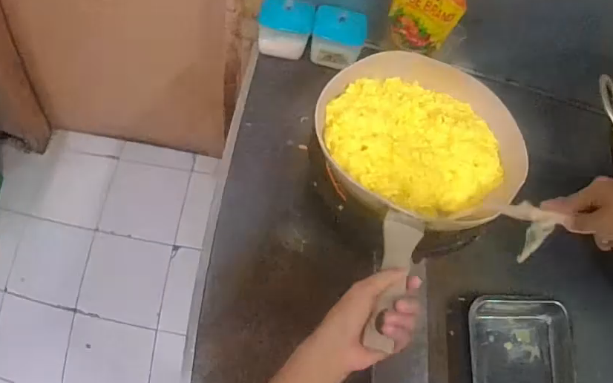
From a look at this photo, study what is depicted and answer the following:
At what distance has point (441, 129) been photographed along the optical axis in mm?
655

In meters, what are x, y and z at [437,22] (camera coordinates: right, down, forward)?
(0.243, -0.323, 0.800)

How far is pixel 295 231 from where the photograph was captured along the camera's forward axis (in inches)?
29.04

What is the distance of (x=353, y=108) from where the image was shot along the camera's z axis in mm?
636

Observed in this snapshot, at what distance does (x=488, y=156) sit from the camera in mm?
653

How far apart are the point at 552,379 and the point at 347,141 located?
547mm

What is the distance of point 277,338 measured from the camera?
650 mm

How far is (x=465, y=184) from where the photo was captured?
0.637 metres

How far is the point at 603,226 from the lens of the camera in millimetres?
355

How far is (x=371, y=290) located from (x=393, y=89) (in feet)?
1.194

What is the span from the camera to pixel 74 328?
1.361 meters

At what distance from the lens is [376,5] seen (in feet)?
2.854

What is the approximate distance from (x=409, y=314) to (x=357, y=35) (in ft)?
2.044

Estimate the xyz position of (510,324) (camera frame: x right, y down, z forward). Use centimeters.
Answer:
(35.1, 23.5, 71.4)

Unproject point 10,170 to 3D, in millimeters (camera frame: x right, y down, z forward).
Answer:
(-1221, -79, 1575)
